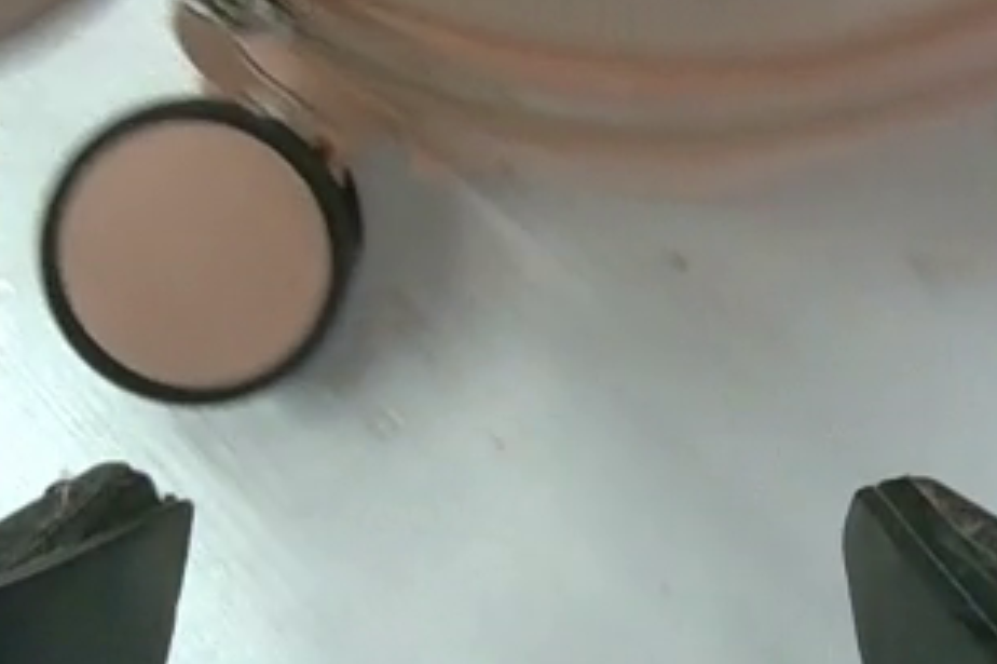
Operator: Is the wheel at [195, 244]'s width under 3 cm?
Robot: no
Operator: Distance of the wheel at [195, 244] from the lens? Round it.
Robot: 24 cm
